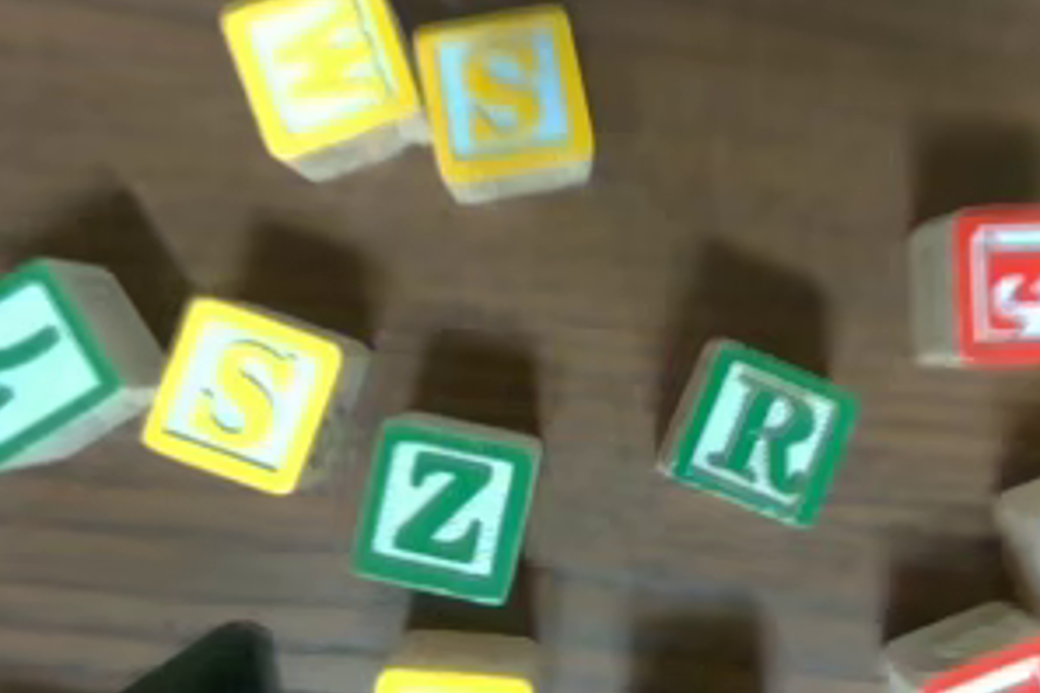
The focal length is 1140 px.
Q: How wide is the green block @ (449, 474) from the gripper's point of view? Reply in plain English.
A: A gripper closing on the green block @ (449, 474) needs an opening of about 3.0 centimetres.
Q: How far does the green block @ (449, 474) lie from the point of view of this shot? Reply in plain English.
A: The range from the camera to the green block @ (449, 474) is 21.5 centimetres.
